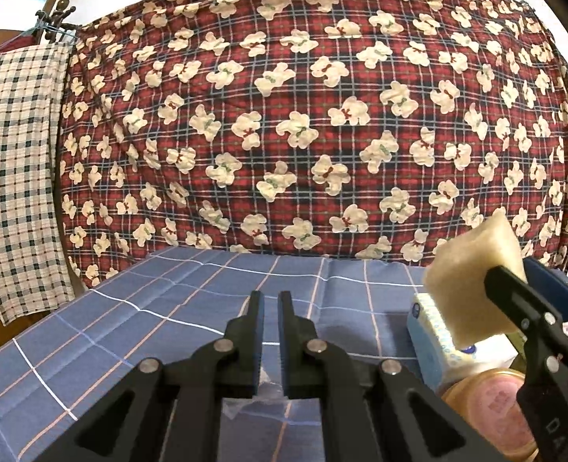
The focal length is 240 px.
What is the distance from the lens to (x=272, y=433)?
0.14 meters

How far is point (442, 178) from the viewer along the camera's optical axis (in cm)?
39.8

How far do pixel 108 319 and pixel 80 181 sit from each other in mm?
573

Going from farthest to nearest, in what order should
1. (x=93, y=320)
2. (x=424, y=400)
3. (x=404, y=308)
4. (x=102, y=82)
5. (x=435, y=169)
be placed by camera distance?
(x=102, y=82) > (x=435, y=169) > (x=404, y=308) > (x=93, y=320) > (x=424, y=400)

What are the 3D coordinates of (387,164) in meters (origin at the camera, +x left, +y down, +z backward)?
(-0.193, -0.123, -0.408)

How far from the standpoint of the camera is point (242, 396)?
63 millimetres

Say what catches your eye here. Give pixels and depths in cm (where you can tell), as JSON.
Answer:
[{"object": "pink tin", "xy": [490, 410]}, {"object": "tissue pack", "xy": [427, 339], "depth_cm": 18.9}, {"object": "wire hanger", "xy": [47, 28]}, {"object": "white-and-dark checked cloth", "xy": [14, 173]}, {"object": "red plaid quilt", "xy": [297, 126], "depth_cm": 40.9}, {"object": "tabletop", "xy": [120, 323], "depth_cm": 24.3}]

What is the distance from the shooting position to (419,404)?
0.158 feet

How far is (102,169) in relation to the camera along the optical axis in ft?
1.77

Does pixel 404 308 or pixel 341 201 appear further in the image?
pixel 341 201

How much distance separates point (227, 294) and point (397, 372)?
31.5cm

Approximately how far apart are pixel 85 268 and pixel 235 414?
0.76 m

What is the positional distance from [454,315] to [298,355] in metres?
0.10

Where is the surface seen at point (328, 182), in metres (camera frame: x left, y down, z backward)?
(-0.082, -0.089, -0.437)

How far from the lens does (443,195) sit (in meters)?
0.41

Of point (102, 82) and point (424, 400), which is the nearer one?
point (424, 400)

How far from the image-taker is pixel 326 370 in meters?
0.06

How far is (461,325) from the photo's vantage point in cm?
10.8
